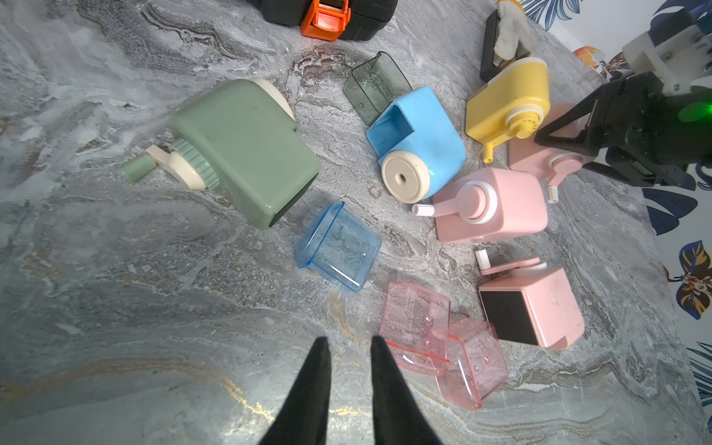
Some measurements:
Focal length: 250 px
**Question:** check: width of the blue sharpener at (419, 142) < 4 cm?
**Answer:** Nope

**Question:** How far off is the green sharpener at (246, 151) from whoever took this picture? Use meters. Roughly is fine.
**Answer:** It's roughly 0.15 m from the lens.

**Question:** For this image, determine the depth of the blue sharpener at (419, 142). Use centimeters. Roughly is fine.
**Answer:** 21 cm or so.

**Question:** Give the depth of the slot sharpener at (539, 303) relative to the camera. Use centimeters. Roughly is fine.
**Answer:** Somewhere near 22 cm.

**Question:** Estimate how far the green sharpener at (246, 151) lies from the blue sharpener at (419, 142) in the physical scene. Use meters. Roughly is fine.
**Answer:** The distance is about 0.14 m.

